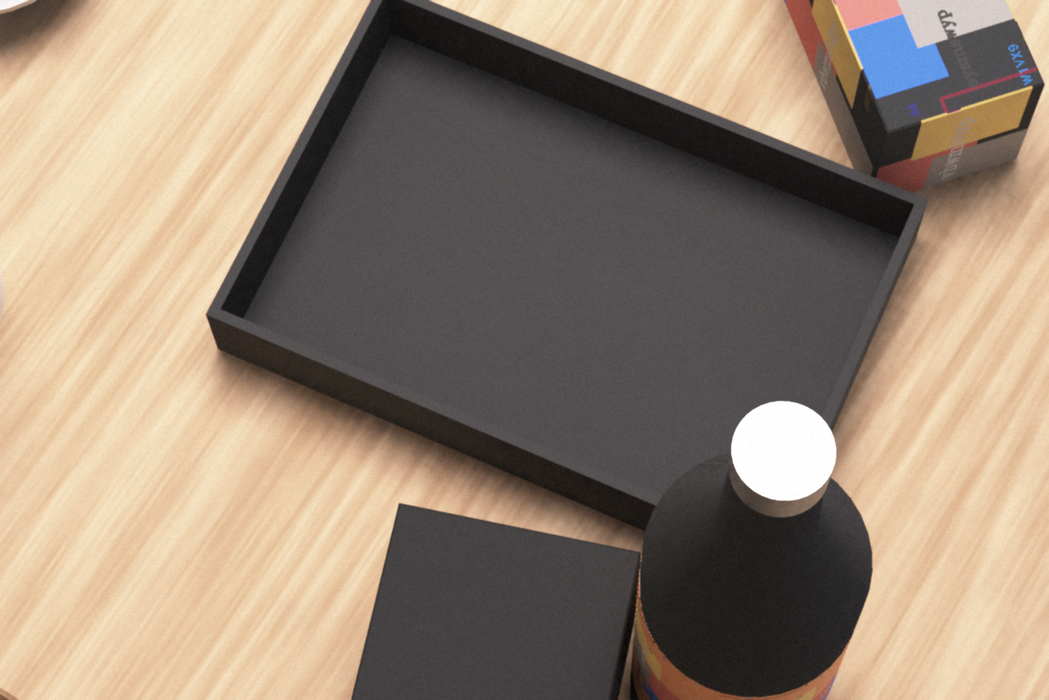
For the bottle at column 752, row 570 versus the tray at column 556, row 261, closer to the camera is the bottle.
The distance between the lens and the spot at pixel column 594, row 208 is 112 cm.
By my estimate, the spot at pixel column 937, row 148 is 109 cm from the camera.
Looking through the camera, the spot at pixel column 711, row 464 is about 88 cm away.
From the viewpoint of this photo, the spot at pixel column 51, row 149 is 114 cm away.
In camera coordinates, the spot at pixel column 84, row 173 has a depth of 114 cm.
The range from the camera to the spot at pixel column 519, row 126 is 114 cm.
